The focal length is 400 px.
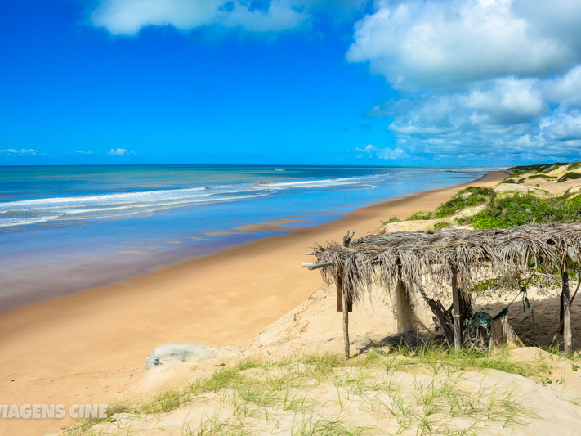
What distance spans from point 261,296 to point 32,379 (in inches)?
222

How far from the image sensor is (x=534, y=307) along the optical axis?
902cm

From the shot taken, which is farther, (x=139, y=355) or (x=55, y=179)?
(x=55, y=179)

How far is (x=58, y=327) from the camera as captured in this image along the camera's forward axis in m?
9.53

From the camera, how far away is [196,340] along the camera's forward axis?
889 cm

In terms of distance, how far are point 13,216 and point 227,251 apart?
1745 cm

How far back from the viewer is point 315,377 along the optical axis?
592 cm

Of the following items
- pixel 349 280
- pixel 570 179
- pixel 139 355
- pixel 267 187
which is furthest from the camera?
pixel 267 187

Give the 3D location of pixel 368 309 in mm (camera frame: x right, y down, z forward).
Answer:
(1933, 2279, 9889)

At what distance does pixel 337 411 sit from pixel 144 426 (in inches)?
94.0

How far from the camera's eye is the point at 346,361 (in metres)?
6.90

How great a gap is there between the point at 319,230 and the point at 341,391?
15708mm

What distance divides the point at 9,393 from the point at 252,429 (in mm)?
4927

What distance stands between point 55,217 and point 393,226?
20.6 metres

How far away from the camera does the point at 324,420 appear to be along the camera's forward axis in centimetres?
469

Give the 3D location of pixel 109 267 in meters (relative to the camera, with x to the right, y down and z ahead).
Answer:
(-6.23, 1.72, 13.97)

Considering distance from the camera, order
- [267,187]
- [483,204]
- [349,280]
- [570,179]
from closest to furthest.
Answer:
[349,280], [483,204], [570,179], [267,187]

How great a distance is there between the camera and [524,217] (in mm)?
14377

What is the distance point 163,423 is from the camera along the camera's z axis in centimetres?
498

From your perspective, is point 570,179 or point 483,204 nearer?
point 483,204

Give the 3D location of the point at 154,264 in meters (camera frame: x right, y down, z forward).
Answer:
(-4.89, 1.67, 14.46)

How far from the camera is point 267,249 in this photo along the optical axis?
16578 millimetres
